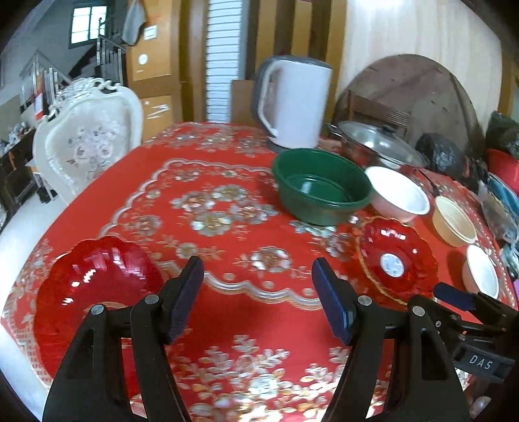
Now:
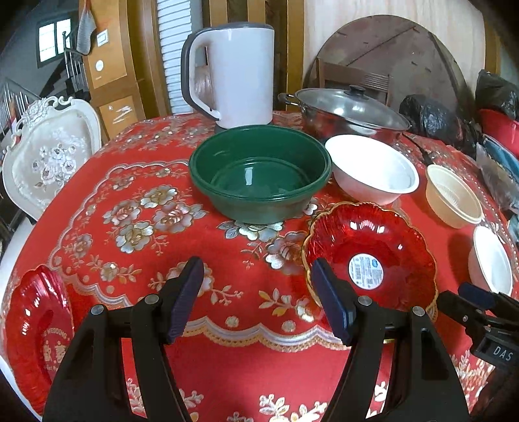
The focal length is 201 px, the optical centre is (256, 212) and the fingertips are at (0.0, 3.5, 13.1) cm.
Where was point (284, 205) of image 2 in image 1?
[341, 212]
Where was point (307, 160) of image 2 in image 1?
[352, 183]
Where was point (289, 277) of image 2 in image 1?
[344, 263]
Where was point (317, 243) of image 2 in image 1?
[362, 242]
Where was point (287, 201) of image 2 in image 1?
[344, 209]
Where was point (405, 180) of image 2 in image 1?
[419, 205]
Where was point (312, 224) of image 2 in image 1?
[357, 229]
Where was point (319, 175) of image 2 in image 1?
[362, 195]
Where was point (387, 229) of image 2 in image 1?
[407, 238]
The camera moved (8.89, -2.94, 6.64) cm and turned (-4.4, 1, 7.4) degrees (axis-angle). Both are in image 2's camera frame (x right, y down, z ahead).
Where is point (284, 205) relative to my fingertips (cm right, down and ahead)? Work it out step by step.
Match in image 1: (341, 212)
Lens distortion: too large to triangulate
Estimated depth ≈ 19.5 cm
Right of the camera = (x − centre x) × depth ÷ focal length = (284 − 256) × 19.5 ÷ 201 = 2.7 cm
Down from the camera = (y − centre y) × depth ÷ focal length = (205 − 212) × 19.5 ÷ 201 = -0.7 cm
From the fingertips = (right, down, depth) − fingertips = (2.7, -0.7, 19.5) − (0.0, 3.5, 13.1) = (2.7, -4.2, 6.4) cm
Between the fingers? no
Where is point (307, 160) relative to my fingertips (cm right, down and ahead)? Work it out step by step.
Match in image 1: (352, 183)
Lens distortion: too large to triangulate
Estimated depth ≈ 27.5 cm
Right of the camera ≈ 7.2 cm
Down from the camera ≈ -7.6 cm
From the fingertips = (right, down, depth) − fingertips = (7.2, -7.6, 27.5) − (0.0, 3.5, 13.1) = (7.2, -11.1, 14.4) cm
Between the fingers? no
